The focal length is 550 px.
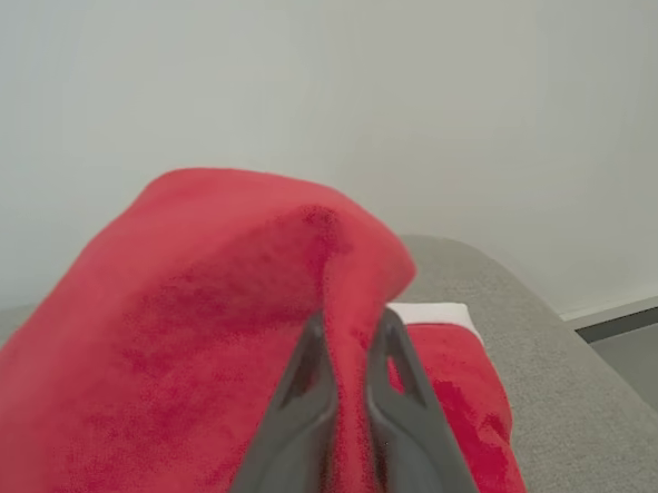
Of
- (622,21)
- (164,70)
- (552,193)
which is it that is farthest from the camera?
(552,193)

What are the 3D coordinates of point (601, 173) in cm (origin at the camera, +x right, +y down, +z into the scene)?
(30.0, -8.2, 59.1)

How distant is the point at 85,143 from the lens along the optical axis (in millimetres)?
469

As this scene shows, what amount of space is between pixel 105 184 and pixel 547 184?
17.13 inches

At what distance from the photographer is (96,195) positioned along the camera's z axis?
0.489 m

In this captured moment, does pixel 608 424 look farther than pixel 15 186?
No

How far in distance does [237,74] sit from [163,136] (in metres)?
0.081

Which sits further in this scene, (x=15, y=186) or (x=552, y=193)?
(x=552, y=193)

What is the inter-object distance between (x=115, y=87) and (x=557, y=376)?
15.41 inches

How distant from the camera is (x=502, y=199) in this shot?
580 millimetres

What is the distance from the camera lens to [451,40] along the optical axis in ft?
1.625

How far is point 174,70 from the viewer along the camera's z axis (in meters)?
0.461

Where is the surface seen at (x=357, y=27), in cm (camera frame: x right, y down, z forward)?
(2.5, -18.1, 47.5)

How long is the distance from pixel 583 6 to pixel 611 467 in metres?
0.430

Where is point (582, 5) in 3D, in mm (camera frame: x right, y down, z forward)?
(232, -220, 504)

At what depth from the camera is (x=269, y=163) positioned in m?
0.508

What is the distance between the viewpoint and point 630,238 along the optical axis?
64.6 centimetres

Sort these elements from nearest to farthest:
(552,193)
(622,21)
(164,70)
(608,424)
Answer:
(608,424)
(164,70)
(622,21)
(552,193)

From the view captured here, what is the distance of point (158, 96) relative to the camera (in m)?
0.466

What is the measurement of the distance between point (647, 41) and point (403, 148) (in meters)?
0.265

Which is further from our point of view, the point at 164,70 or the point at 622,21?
the point at 622,21

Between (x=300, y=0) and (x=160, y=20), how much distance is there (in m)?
0.108

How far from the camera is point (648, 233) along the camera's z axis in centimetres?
64.7
